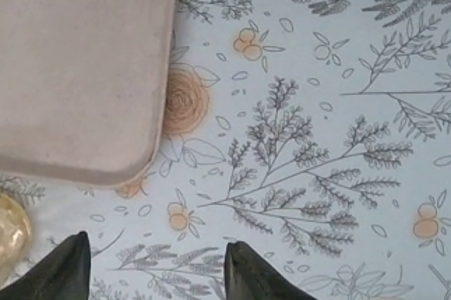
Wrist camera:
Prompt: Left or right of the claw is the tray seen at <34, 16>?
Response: left

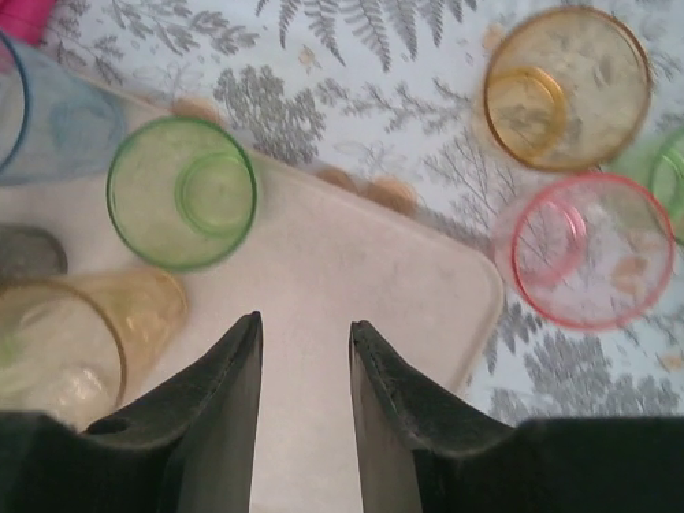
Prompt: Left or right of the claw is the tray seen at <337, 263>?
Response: right

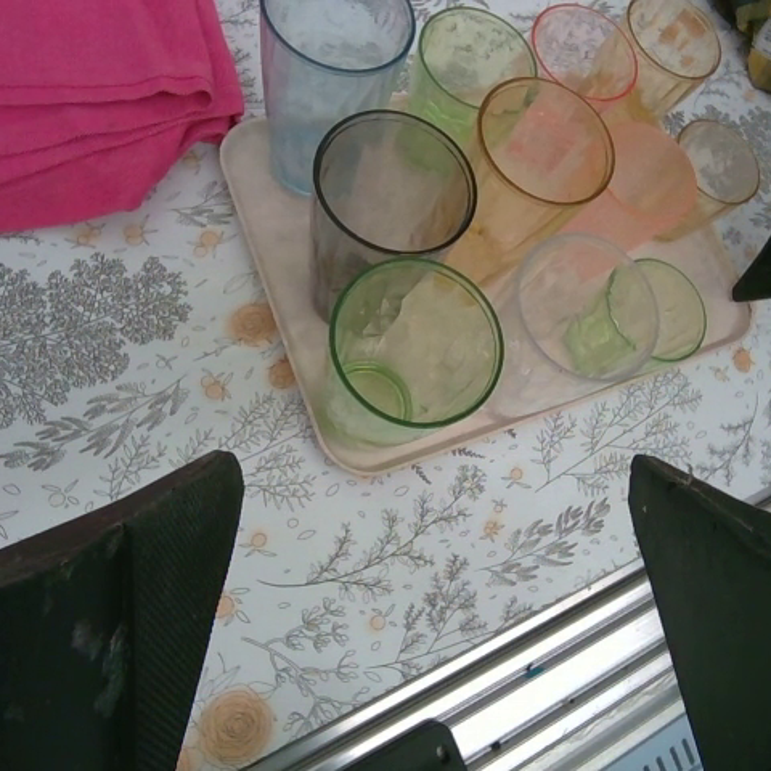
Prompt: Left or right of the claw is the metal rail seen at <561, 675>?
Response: right

